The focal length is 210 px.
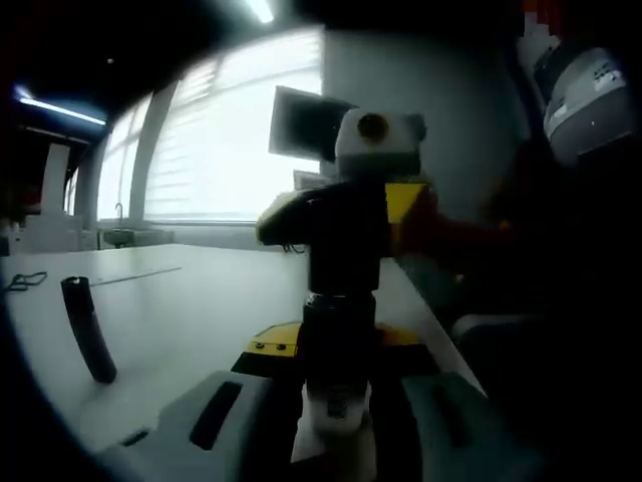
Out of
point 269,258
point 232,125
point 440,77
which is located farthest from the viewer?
point 232,125

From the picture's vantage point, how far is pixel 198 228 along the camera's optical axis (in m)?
1.482

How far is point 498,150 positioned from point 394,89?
0.844 meters

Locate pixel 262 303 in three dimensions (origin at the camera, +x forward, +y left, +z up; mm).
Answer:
(312, 104, -111)

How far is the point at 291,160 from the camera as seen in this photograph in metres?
1.328

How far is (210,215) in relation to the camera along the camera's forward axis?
4.781 ft

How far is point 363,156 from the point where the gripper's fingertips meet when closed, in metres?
0.134

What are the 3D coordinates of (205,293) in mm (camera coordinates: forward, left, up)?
(325, 220, -108)

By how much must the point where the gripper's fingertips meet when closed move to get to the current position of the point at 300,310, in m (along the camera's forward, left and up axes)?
(0.170, 0.038, -0.062)

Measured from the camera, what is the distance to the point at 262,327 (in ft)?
0.760

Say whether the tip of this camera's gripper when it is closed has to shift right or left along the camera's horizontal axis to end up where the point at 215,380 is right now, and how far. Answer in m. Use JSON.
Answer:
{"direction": "left", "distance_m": 0.037}

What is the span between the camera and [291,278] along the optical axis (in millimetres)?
481

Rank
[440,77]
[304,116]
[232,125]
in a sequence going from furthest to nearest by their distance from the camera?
[232,125]
[440,77]
[304,116]

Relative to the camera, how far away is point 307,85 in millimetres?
1310

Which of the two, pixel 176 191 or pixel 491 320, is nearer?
pixel 491 320

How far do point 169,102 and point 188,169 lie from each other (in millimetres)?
1186

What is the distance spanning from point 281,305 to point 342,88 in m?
1.489

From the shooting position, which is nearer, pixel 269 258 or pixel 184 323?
pixel 184 323

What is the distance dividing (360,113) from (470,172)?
1.315 meters

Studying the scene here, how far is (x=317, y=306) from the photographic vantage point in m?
0.087

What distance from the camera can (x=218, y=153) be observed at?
1.442 meters

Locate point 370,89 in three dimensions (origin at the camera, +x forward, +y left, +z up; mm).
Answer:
(1223, -296, 997)

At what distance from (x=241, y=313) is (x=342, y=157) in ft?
0.783

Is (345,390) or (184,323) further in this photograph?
(184,323)

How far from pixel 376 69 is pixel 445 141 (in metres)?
0.742

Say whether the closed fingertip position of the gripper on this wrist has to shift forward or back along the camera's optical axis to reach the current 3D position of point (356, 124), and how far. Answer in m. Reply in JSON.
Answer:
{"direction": "forward", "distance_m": 0.049}

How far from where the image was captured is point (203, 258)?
683 millimetres
